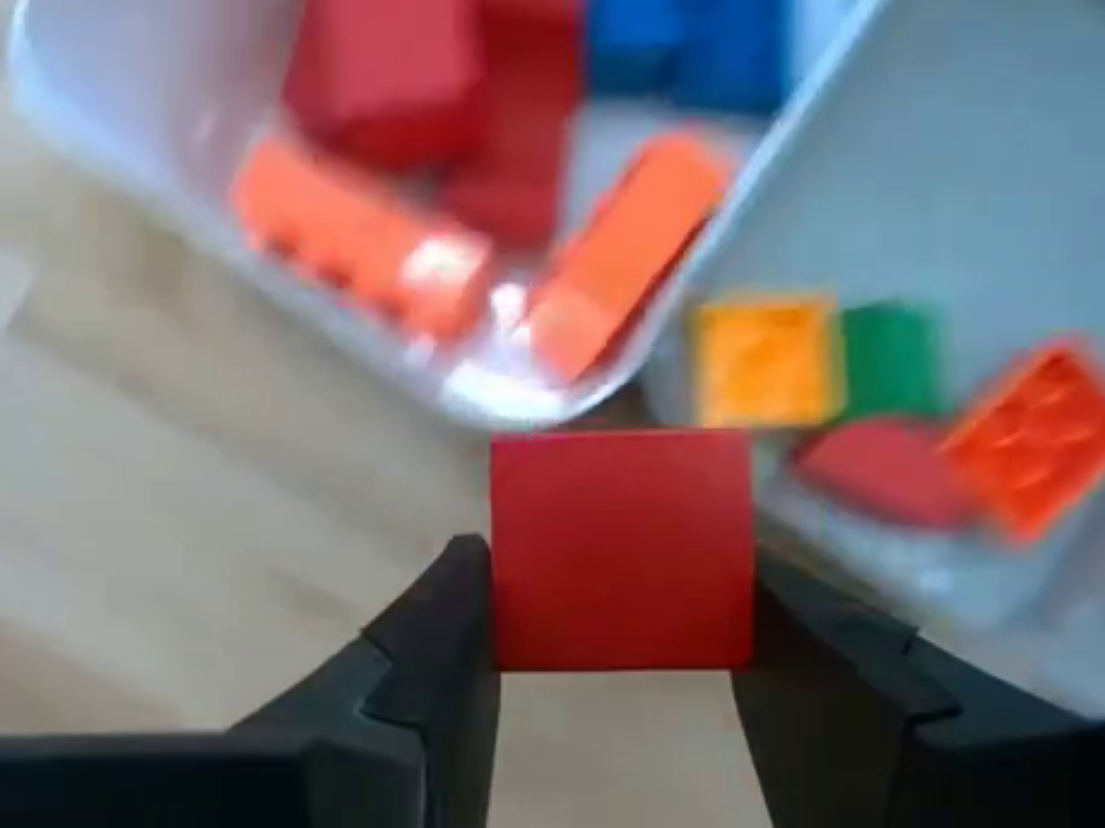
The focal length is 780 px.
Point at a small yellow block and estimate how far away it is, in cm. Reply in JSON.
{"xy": [766, 340], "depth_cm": 20.2}
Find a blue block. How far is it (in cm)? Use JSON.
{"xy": [634, 51], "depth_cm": 19.7}
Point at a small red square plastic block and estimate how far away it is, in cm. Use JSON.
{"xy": [622, 513], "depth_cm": 8.9}
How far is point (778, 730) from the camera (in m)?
0.083
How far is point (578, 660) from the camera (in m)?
0.090
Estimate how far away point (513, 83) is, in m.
0.194
